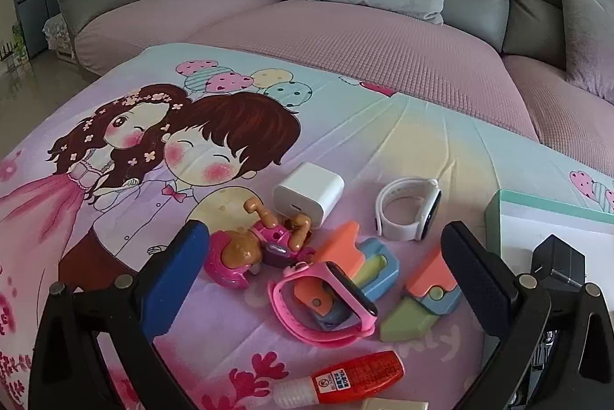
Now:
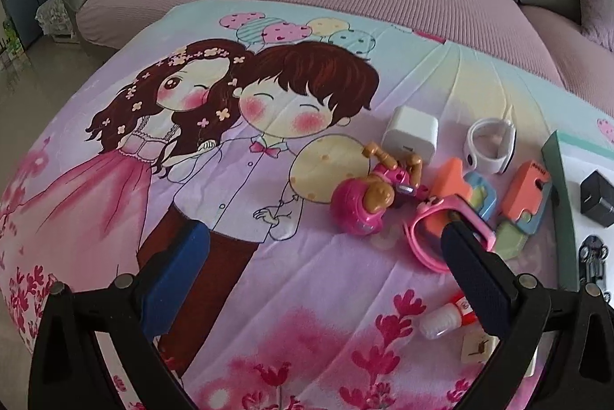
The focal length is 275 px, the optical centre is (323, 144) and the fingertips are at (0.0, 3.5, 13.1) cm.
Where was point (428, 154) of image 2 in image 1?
[317, 215]
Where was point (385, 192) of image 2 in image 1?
[242, 250]
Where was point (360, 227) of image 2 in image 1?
[221, 279]
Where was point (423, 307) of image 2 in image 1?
[285, 373]
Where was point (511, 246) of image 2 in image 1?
[410, 325]
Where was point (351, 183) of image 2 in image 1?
[217, 235]
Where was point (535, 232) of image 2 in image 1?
[450, 311]
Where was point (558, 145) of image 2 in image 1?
[499, 208]
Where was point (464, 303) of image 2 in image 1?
[324, 379]
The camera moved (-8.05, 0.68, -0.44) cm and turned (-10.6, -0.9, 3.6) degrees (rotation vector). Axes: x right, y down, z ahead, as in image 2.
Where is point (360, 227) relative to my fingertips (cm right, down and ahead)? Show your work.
Match in image 1: (221, 279)
Lens distortion: too large to triangulate
Estimated depth ≈ 16.6 cm
Right of the camera ≈ 2.3 cm
Down from the camera ≈ 5.2 cm
From the fingertips = (right, down, depth) - fingertips = (2.3, 5.2, 16.6) - (0.0, 3.5, 13.1) = (2.3, 1.7, 3.5) cm
Between the fingers? no
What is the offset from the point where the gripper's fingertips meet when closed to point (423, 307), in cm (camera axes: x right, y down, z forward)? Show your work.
Match in image 1: (285, 373)
Lens distortion: too large to triangulate
Estimated depth ≈ 15.2 cm
Right of the camera ≈ 6.7 cm
Down from the camera ≈ 10.9 cm
From the fingertips = (right, down, depth) - fingertips = (6.7, 10.9, 15.2) - (0.0, 3.5, 13.1) = (6.7, 7.4, 2.1) cm
Between the fingers? no
